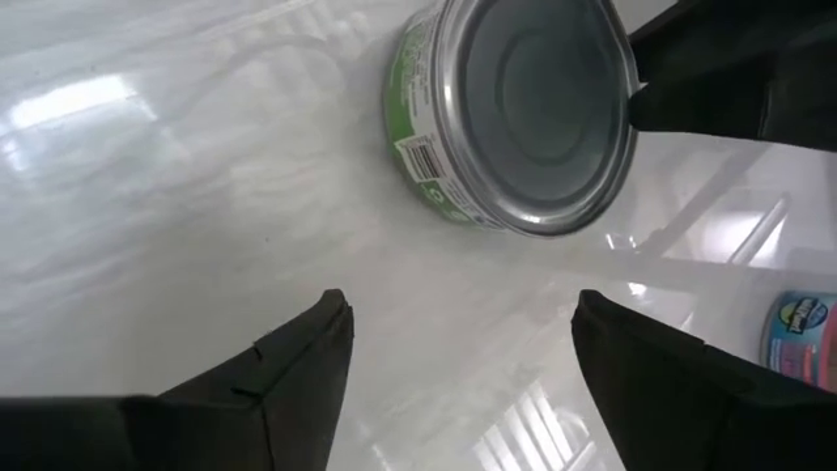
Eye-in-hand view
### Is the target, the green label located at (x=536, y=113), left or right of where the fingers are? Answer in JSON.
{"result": "right"}

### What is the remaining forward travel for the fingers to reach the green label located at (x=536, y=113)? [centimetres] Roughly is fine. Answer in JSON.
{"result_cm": 4}

